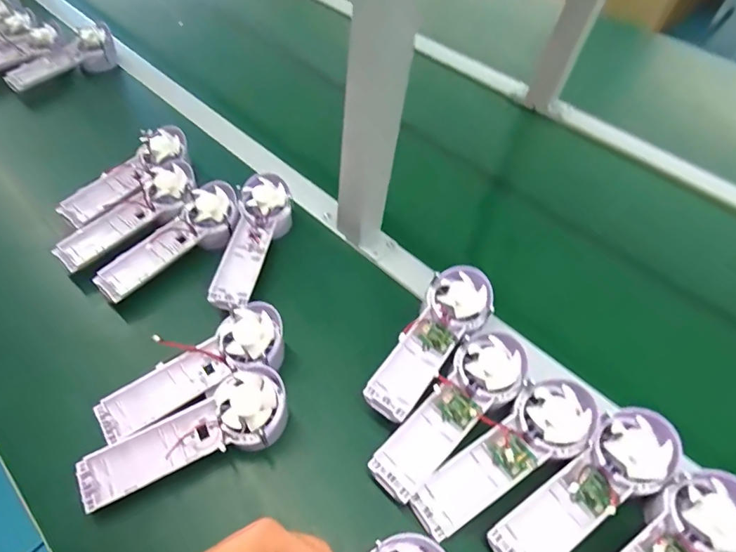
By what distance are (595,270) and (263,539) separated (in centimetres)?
92.4

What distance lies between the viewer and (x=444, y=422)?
420mm

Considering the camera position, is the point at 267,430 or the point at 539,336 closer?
the point at 267,430

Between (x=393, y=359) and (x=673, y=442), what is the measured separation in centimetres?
23.2

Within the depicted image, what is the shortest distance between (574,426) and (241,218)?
1.283 feet

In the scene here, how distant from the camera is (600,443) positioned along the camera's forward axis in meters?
0.41

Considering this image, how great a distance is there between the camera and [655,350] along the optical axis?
3.319ft

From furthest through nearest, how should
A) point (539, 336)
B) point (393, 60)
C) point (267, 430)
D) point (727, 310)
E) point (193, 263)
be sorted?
point (539, 336)
point (727, 310)
point (193, 263)
point (393, 60)
point (267, 430)

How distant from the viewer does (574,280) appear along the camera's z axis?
104.4 centimetres

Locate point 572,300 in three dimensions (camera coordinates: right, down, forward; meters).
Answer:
(0.441, 0.053, 1.055)

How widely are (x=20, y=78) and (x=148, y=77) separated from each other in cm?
19.6

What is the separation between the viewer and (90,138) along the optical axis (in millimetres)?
814

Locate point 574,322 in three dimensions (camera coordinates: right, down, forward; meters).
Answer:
(0.452, 0.103, 1.073)

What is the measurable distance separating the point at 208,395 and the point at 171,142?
12.92 inches

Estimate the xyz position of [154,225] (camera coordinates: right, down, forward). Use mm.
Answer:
(-242, -57, 508)

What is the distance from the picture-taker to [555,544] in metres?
0.38

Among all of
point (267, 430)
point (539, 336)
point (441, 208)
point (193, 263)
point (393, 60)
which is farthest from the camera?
point (539, 336)

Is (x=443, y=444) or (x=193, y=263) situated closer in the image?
(x=443, y=444)

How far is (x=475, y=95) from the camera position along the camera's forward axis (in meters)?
0.82

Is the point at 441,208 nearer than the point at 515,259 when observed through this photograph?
Yes

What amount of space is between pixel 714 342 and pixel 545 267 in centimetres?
33.6

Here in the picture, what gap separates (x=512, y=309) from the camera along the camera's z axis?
1.11 meters

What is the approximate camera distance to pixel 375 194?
1.727 feet
